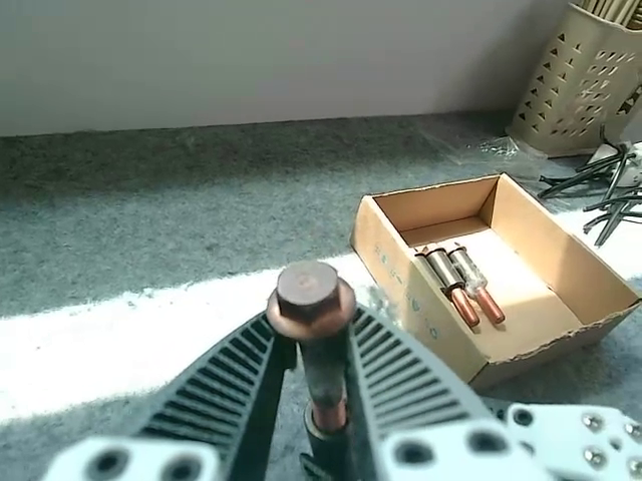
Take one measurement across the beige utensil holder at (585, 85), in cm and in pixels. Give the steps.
Physical span ≈ 16.0 cm
Edge pixels: (555, 156), (618, 24)
Span in pixels = √((618 - 555)² + (156 - 24)²) = 146 px
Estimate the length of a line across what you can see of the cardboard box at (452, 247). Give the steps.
Physical span ≈ 16.6 cm
Edge pixels: (391, 192), (566, 351)
Span in pixels = √((566 - 391)² + (351 - 192)²) = 236 px
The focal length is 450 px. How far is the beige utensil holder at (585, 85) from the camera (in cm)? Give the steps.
Distance = focal length · physical span / span in pixels = 450 · 16.0 / 146 = 49.3 cm
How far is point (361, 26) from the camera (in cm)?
46.3
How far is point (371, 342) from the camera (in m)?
0.102
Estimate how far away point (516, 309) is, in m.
0.356
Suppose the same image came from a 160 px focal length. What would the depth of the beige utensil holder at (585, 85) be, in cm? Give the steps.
Distance = focal length · physical span / span in pixels = 160 · 16.0 / 146 = 17.5 cm
